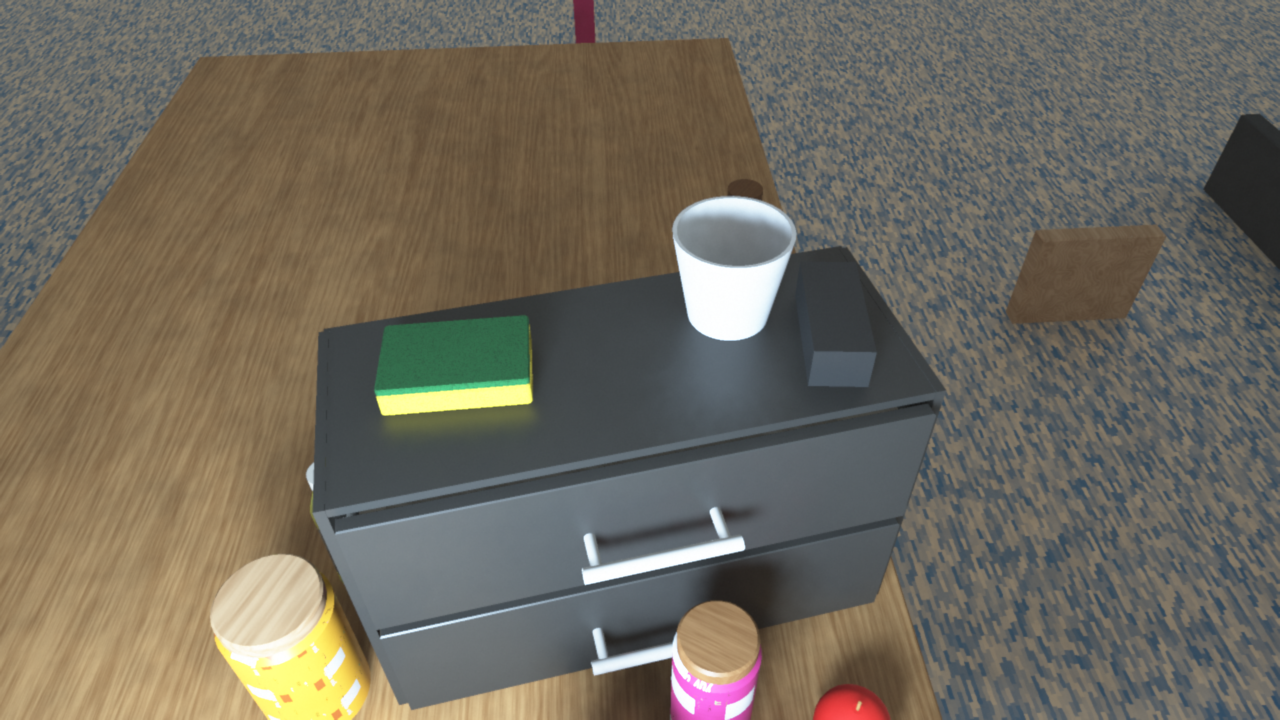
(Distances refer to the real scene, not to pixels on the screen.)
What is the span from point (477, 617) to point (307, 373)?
0.487 meters

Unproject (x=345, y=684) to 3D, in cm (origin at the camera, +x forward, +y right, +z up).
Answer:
(68.7, -23.2, -25.5)

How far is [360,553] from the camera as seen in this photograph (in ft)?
1.844

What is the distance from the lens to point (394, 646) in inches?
25.39

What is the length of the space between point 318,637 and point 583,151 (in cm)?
91.2

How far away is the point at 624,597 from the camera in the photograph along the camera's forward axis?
67.5 centimetres

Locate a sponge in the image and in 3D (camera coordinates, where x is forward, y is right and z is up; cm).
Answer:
[455, 365], at (60.0, -12.7, -0.4)

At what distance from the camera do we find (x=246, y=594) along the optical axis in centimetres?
63.6

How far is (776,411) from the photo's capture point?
60.1 cm

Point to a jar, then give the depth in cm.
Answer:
(290, 640), 61.5 cm

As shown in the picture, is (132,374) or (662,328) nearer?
(662,328)

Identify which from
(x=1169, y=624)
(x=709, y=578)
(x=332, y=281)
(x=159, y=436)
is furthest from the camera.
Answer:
(x=1169, y=624)

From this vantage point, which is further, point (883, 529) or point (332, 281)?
point (332, 281)

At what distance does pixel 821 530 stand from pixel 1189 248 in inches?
98.90

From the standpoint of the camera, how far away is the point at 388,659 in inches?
26.63

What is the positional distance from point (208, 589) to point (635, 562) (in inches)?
18.12

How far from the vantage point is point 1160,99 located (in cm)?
329.7

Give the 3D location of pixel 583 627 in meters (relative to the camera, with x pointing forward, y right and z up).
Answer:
(0.691, -0.045, -0.212)

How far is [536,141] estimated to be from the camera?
1.387 m
